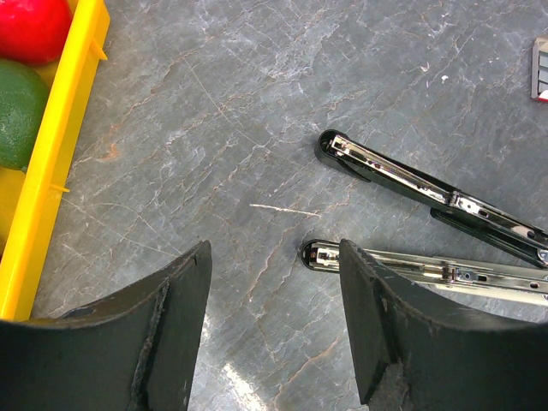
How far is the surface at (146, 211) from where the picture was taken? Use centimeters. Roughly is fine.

around 30 centimeters

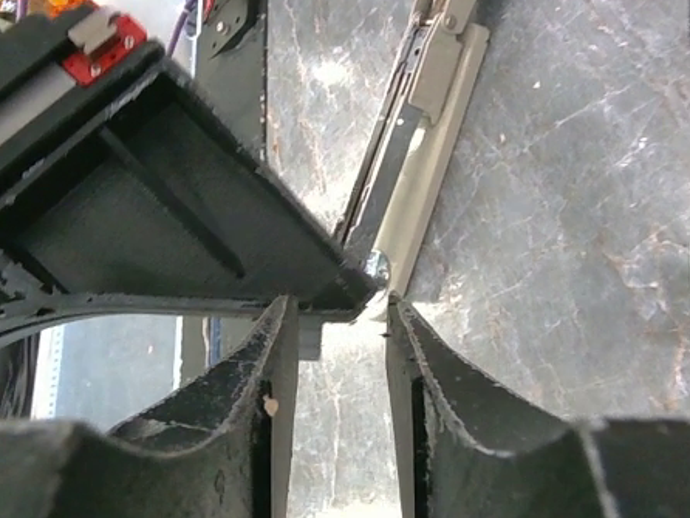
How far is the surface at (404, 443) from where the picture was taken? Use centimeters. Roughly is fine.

around 11 centimeters

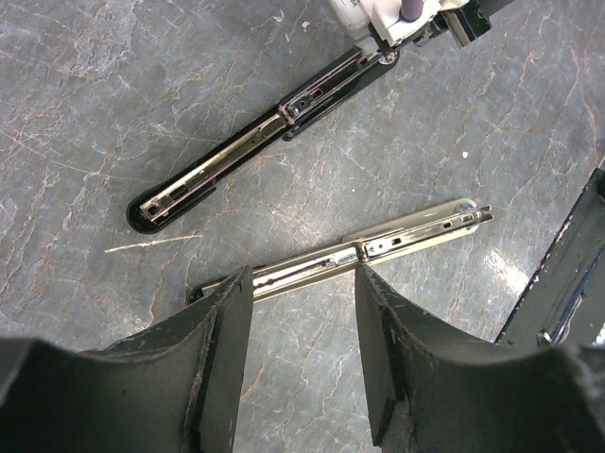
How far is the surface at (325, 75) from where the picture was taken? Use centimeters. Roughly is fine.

around 31 centimeters

